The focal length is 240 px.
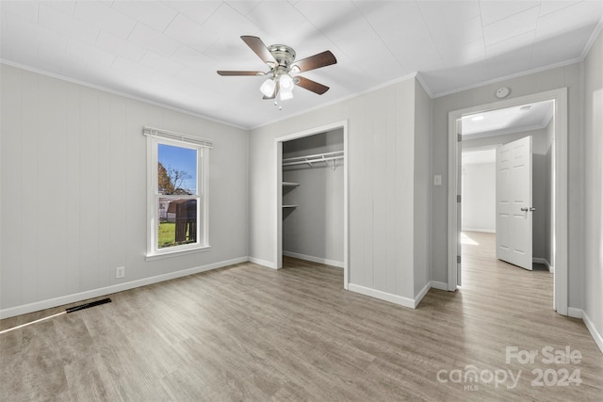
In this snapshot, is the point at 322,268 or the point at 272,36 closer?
the point at 272,36

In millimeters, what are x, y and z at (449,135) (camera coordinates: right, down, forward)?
(1901, -845, 3125)

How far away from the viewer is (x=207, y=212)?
4102 millimetres

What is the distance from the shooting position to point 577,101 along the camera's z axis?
2436mm

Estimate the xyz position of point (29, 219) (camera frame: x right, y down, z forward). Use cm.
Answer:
(-283, 20, 254)

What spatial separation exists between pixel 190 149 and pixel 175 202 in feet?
2.95

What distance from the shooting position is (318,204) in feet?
15.3

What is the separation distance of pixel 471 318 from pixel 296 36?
3.10 m

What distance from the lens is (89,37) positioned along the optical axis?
82.3 inches

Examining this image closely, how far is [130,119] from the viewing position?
128 inches

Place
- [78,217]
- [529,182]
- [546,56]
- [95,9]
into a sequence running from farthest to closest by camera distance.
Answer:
[529,182] > [78,217] > [546,56] > [95,9]

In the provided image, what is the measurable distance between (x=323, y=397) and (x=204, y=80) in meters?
3.18

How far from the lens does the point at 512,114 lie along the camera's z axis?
13.1 ft

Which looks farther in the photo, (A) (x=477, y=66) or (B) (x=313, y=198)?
(B) (x=313, y=198)

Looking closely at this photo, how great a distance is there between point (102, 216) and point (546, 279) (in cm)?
620

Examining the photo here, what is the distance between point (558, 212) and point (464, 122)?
2540mm

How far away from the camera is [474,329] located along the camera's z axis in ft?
7.22

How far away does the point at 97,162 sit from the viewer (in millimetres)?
2992

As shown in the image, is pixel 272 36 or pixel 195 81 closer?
pixel 272 36

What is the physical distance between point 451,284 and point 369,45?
2.92 meters

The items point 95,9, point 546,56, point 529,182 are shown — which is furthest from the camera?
point 529,182

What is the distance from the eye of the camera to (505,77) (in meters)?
2.76

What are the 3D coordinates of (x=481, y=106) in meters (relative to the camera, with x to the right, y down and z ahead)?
(2.15, -1.12, 2.91)
